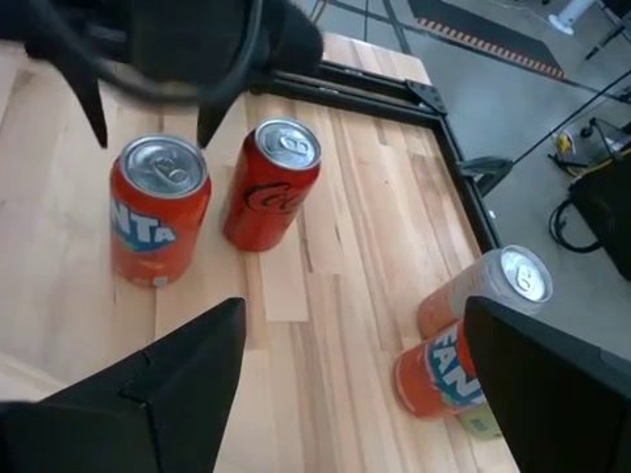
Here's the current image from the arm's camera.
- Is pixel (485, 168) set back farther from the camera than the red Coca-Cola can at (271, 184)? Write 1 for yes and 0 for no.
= 1
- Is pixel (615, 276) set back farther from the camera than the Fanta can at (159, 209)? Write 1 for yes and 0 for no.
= 1
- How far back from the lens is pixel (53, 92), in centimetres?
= 43
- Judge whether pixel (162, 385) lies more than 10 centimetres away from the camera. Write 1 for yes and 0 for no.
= 0
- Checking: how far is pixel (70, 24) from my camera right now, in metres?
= 0.21
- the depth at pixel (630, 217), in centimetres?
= 203
